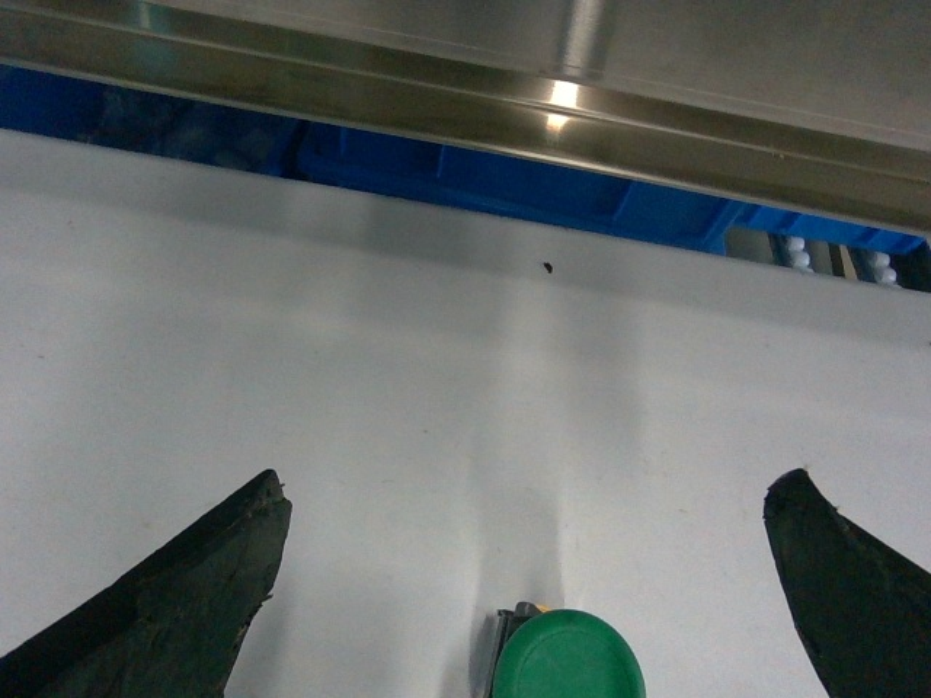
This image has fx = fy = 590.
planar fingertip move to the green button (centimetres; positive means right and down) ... (1.3, 6.1)
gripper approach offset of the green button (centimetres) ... 0.8
